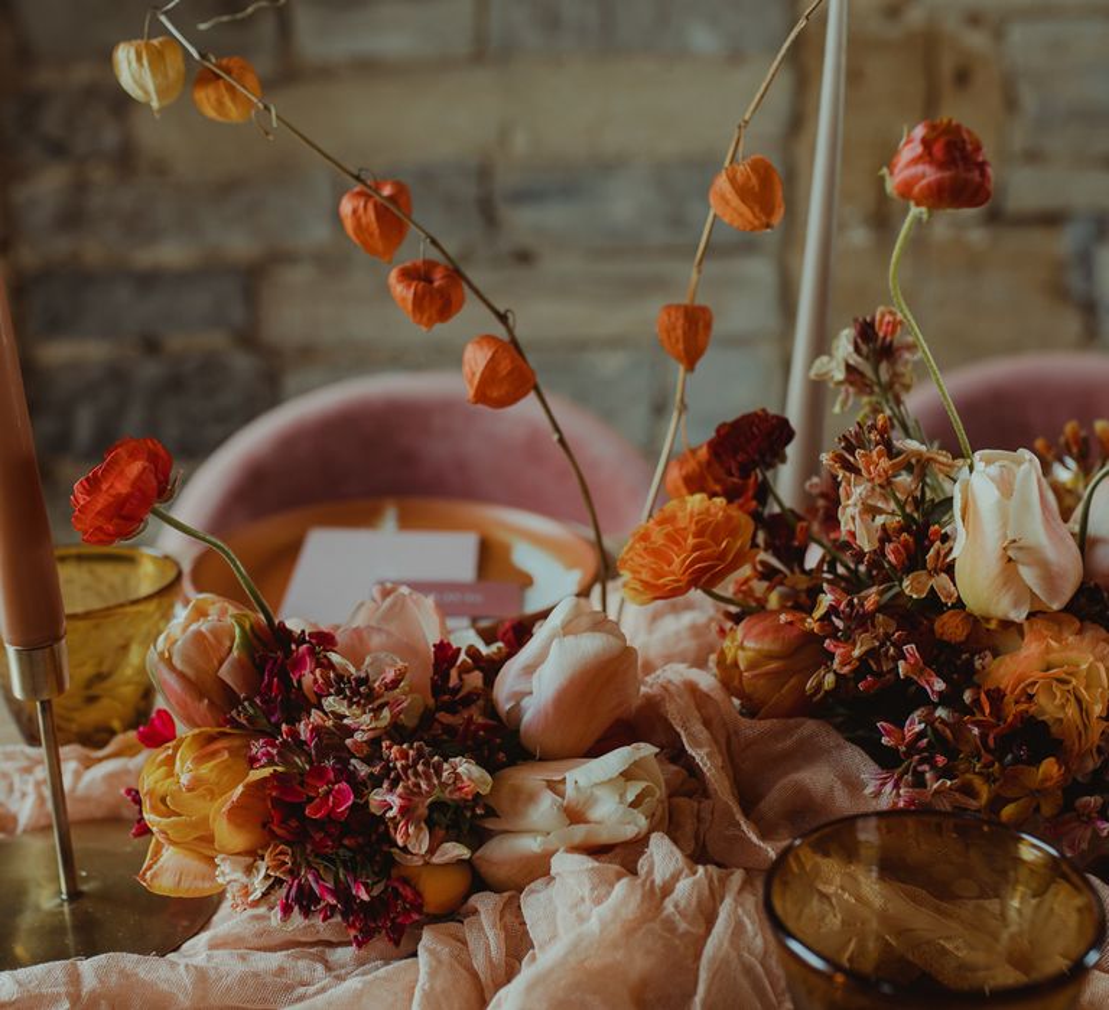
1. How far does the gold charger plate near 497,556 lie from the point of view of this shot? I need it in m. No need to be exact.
The gold charger plate near 497,556 sits about 1.63 metres away.
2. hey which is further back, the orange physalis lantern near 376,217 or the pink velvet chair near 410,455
The pink velvet chair, by depth.
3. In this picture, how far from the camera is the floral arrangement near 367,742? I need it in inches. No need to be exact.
Maybe 41 inches.
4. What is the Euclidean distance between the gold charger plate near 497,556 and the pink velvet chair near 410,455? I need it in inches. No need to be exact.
22 inches
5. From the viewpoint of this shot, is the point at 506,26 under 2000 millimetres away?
No
